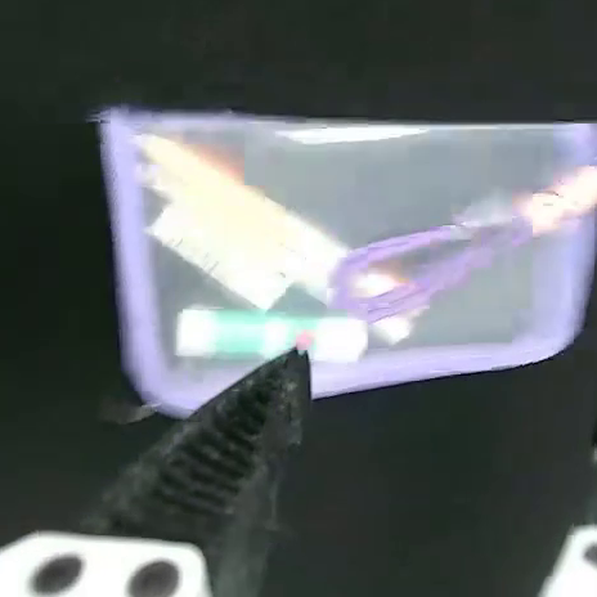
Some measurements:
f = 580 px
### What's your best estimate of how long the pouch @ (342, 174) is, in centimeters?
24.9 centimeters

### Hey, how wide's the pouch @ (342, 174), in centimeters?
13.4 centimeters

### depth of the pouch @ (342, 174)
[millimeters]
279 millimeters

